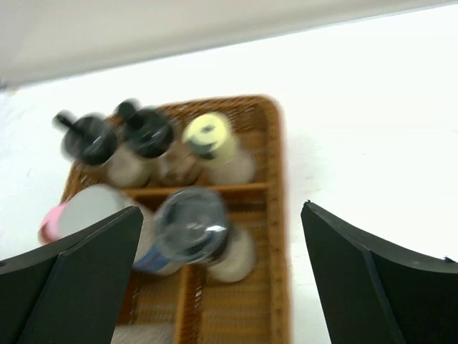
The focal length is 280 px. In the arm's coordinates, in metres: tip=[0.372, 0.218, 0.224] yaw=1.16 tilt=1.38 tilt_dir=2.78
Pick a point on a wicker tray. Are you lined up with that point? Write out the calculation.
Wicker tray: at (210, 311)
Going straight down, the gripper lands at: (266, 262)
Gap right in the image ≈ -0.074 m
Gap up in the image ≈ -0.039 m
Image right, in the arm's axes = (cos(yaw), sin(yaw)) = (cos(1.16), sin(1.16)) = (0.399, 0.917)
Image up, in the arm's axes = (-sin(yaw), cos(yaw)) = (-0.917, 0.399)
Move = gap right × image right + gap up × image up = -0.074 × (0.399, 0.917) + (-0.039) × (-0.917, 0.399) = (0.006, -0.083) m
Goal = tip + move = (0.372, 0.218) + (0.006, -0.083) = (0.378, 0.135) m
Length of the move = √(0.006² + (-0.083)²) = 0.083 m
Lined up (within 0.02 m)? 0.083 ≥ 0.02, so no
